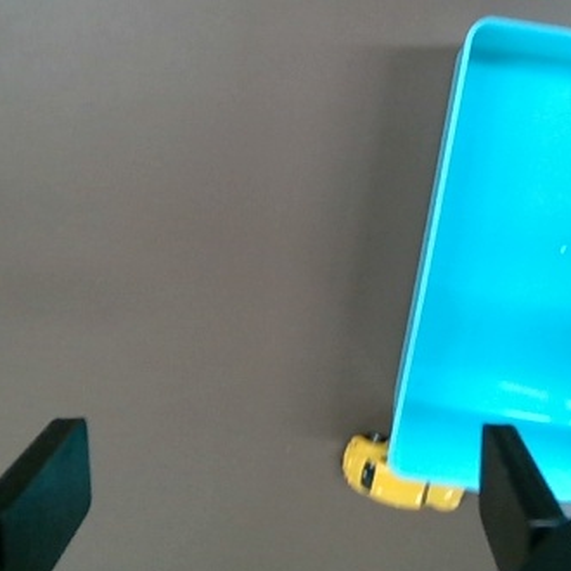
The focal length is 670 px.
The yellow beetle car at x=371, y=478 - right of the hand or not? yes
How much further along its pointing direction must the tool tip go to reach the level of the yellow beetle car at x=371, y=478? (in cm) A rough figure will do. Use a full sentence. Ignoring sideways offset, the yellow beetle car at x=371, y=478 is ahead of the fingertips along the approach axis by 36 centimetres.
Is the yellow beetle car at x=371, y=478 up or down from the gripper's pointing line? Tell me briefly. Move the gripper down.
